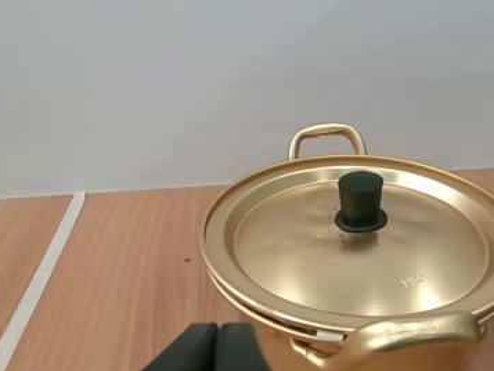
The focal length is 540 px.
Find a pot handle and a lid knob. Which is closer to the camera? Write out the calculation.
Pot handle: at (388, 335), depth ≈ 20.0 cm
Lid knob: at (360, 215), depth ≈ 27.6 cm
Depths: 20.0 < 27.6
Answer: pot handle
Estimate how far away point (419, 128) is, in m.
0.482
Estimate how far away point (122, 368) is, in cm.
30.5
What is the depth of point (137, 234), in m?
0.427
